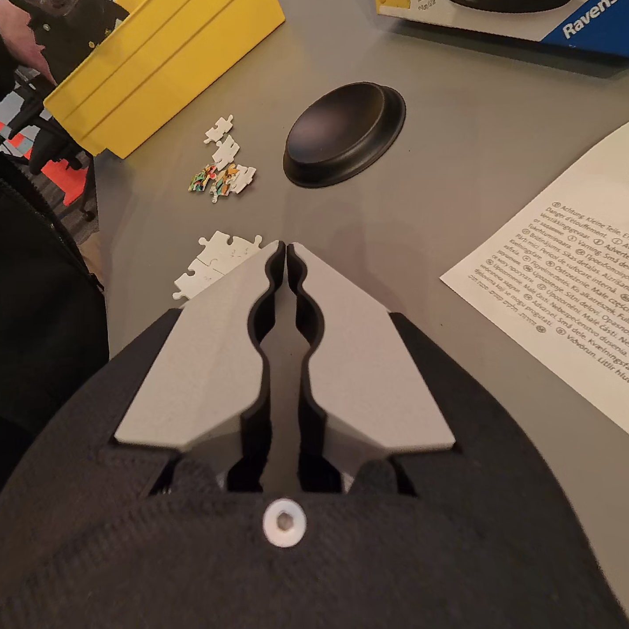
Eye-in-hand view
Is it more than 20 cm from the camera to the spot at pixel 400,456?
=> No
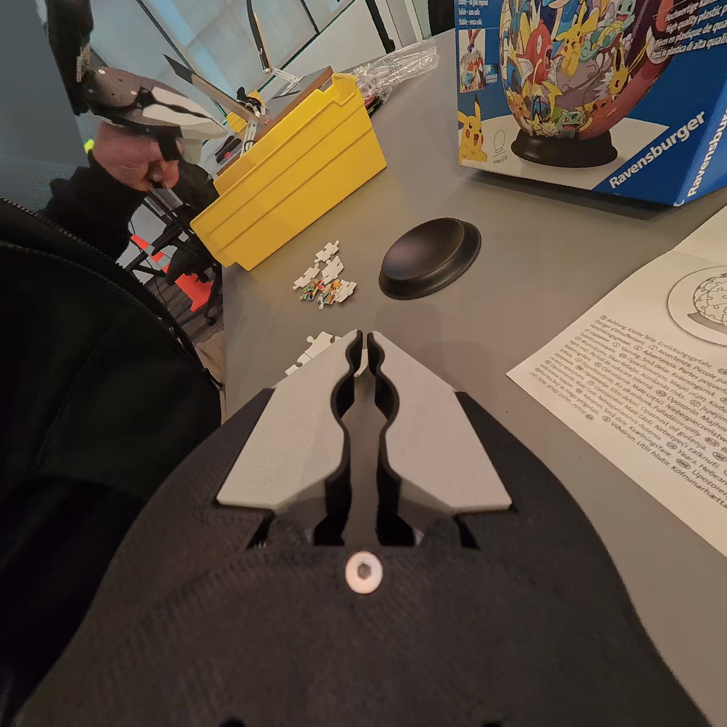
Is it more than 33 cm from the camera to the spot at pixel 83,441?
=> No
